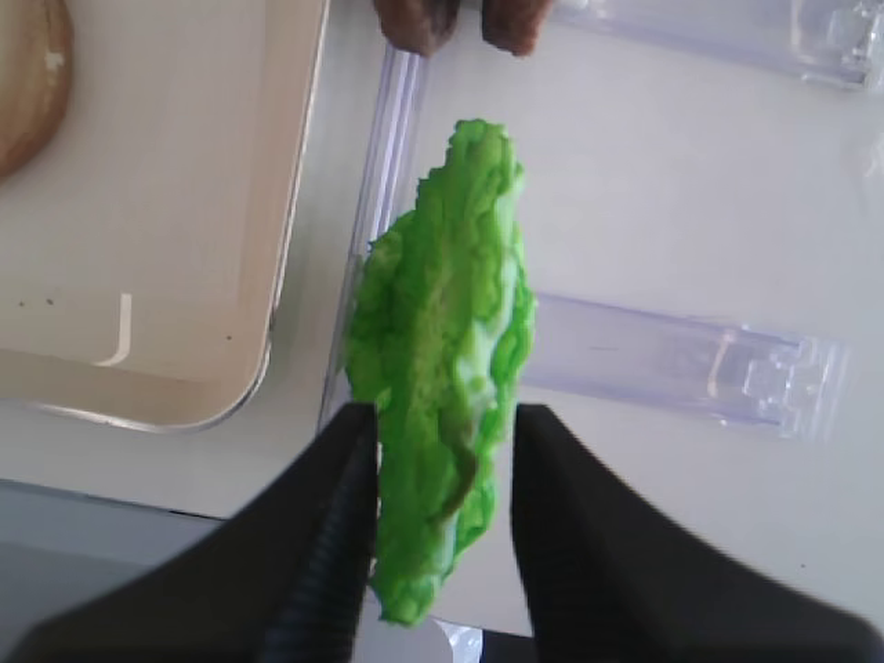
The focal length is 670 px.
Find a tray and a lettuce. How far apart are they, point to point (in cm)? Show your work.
Tray: at (207, 278), depth ≈ 23.4 cm
Lettuce: at (446, 359), depth ≈ 12.1 cm
Offset across the image ≈ 8.5 cm
Depth offset = 23.4 - 12.1 = 11.3 cm
Total distance = √(offset across the image² + depth offset²) = √(8.5² + 11.3²) = 14.1 cm
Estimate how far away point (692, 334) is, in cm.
24.7
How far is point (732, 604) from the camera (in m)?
0.061
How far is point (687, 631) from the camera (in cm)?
5.5
